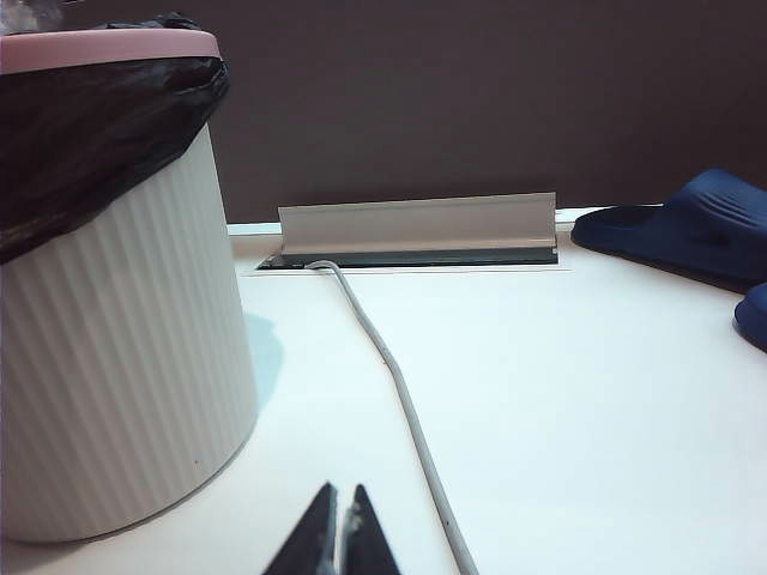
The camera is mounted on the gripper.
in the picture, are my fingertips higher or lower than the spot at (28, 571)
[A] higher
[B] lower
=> A
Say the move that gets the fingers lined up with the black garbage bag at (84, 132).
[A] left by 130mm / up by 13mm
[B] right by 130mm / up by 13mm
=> A
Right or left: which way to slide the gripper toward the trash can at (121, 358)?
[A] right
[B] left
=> B
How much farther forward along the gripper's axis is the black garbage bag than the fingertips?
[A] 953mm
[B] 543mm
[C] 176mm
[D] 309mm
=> C
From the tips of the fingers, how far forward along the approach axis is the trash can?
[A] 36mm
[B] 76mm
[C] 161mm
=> C
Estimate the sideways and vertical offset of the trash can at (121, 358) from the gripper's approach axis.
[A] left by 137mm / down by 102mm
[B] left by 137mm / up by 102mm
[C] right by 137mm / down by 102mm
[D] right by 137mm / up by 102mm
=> A
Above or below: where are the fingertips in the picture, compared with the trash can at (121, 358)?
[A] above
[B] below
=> B
